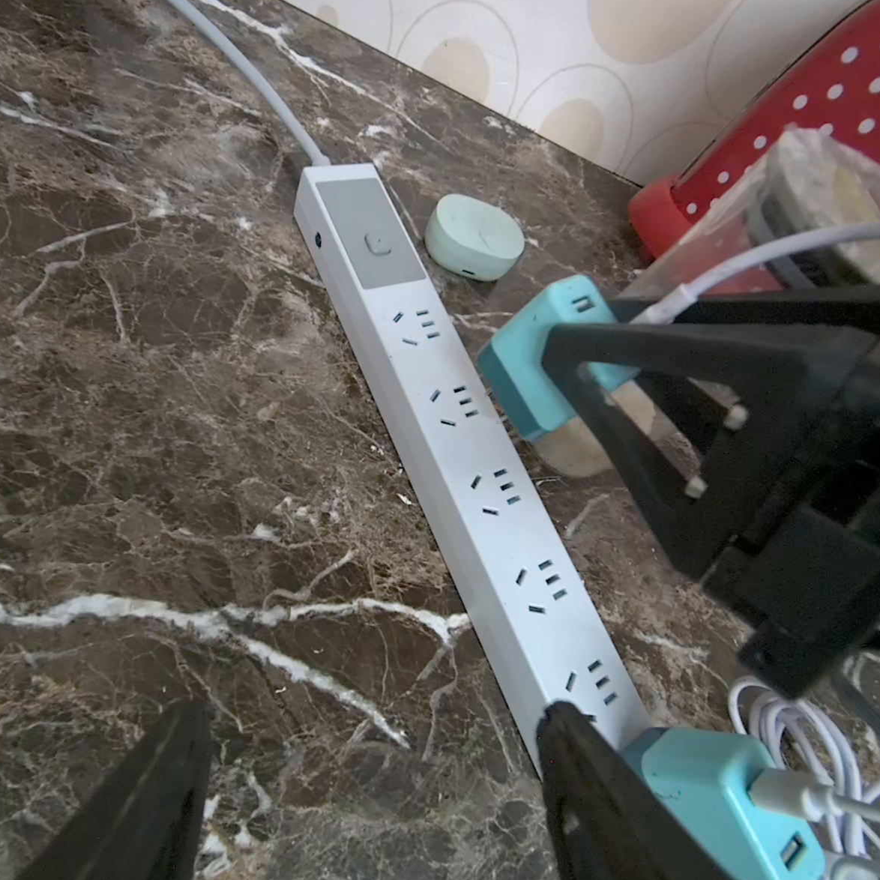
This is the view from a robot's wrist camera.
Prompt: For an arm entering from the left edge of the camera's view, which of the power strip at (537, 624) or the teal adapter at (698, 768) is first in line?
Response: the power strip

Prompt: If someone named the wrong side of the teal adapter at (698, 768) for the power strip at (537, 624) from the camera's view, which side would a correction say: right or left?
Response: left

